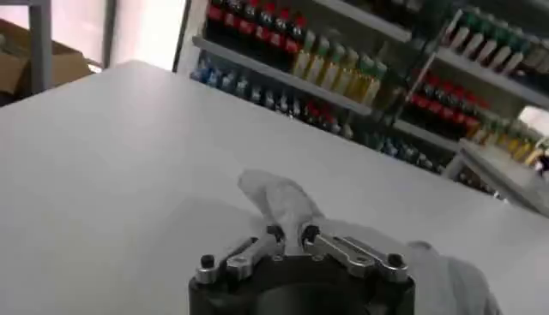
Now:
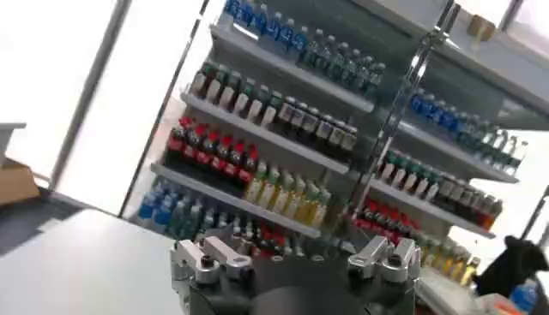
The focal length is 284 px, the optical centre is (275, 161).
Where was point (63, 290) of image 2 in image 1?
[126, 119]
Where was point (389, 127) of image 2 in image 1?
out of view
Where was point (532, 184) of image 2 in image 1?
out of view
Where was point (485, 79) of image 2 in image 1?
out of view
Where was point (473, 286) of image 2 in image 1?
[539, 166]
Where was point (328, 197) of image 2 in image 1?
[384, 71]
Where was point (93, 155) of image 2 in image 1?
[134, 37]
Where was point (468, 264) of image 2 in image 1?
[537, 146]
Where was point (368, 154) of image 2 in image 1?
[439, 15]
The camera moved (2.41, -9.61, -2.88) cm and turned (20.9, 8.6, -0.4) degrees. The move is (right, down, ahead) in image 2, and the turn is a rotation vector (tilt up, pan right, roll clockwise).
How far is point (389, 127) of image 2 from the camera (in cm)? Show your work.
Match in image 1: out of view, so can't triangulate
Estimated depth ≈ 130.7 cm
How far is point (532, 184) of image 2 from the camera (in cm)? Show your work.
Match in image 1: out of view, so can't triangulate
Estimated depth ≈ 227.4 cm
